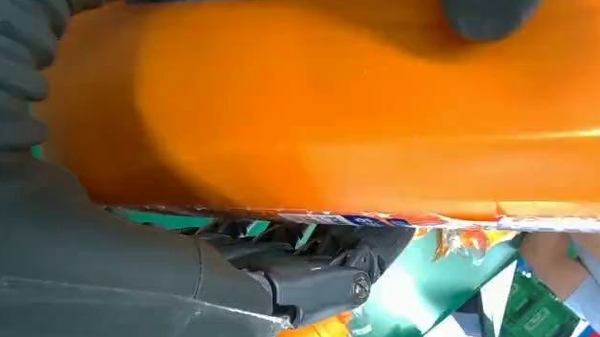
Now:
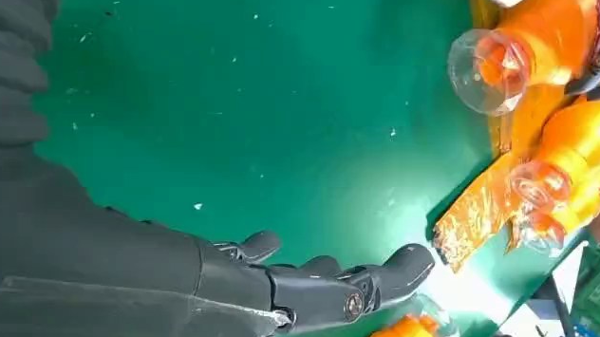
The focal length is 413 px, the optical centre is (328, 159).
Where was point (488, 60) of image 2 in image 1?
moved
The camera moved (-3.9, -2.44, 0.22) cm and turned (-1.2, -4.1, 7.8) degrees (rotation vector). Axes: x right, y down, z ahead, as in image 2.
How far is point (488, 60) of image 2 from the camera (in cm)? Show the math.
Match in image 1: it moved, so can't triangulate
Depth ~ 28.6 cm
